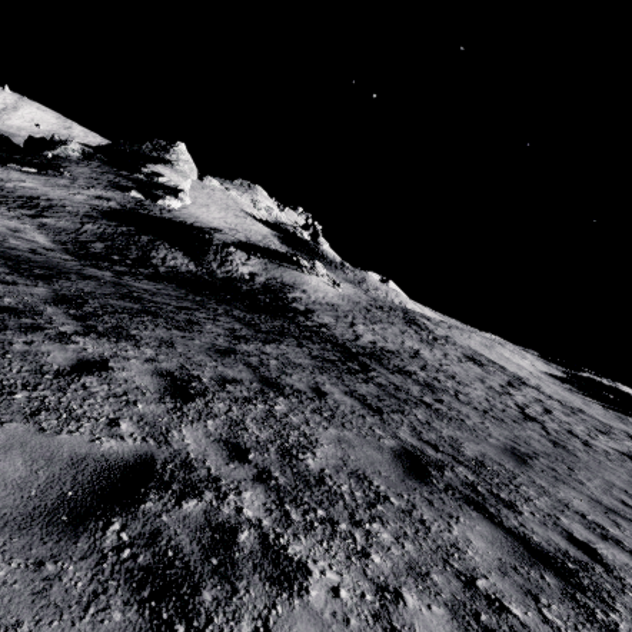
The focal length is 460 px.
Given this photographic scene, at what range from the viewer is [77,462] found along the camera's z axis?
3127 mm

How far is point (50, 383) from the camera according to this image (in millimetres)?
4161

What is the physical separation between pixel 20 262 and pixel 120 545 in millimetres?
10976

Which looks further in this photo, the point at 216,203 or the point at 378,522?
the point at 216,203

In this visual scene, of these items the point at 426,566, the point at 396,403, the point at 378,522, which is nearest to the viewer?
the point at 426,566

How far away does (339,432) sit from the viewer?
20.6 ft

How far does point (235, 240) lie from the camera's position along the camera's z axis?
4449 centimetres

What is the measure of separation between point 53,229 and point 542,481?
29.6m

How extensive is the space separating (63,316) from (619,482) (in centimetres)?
1178

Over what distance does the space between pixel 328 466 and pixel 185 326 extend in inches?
234

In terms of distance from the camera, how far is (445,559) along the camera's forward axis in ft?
13.0

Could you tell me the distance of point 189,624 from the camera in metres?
2.23

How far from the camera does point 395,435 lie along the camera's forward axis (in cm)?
728

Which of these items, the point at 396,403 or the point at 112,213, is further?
the point at 112,213

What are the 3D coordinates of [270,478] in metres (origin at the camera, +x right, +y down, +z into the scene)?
(-0.40, 1.37, 4.12)

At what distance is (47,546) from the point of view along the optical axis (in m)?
2.32

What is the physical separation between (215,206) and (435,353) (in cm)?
5191

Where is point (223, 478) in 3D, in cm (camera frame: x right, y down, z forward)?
(-74, 126, 377)

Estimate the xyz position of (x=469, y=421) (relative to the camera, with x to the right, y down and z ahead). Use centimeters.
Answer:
(352, 235, 1119)

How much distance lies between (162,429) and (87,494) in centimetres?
133

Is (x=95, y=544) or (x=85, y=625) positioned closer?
(x=85, y=625)

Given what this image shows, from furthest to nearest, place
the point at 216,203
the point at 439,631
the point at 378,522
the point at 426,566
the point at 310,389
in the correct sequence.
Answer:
the point at 216,203 > the point at 310,389 > the point at 378,522 > the point at 426,566 > the point at 439,631

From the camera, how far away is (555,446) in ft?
40.4
